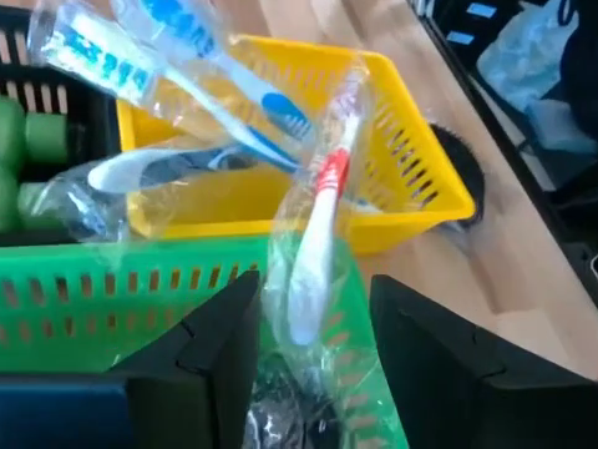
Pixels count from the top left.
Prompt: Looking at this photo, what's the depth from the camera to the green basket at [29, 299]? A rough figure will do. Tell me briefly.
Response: I'd say 5 inches.

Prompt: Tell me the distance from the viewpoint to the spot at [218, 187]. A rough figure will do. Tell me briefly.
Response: The spot at [218, 187] sits about 6 inches away.

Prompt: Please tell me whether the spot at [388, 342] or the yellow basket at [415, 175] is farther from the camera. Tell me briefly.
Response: The yellow basket at [415, 175] lies farther out.

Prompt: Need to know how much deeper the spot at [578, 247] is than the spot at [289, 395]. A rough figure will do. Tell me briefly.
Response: The spot at [578, 247] is 7 inches farther back.

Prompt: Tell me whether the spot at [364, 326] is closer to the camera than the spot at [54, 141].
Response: yes

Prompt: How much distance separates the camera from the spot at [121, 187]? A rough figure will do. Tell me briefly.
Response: Depth: 5 inches.

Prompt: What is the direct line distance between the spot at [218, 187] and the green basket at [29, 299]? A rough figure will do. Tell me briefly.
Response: Somewhere around 3 inches.

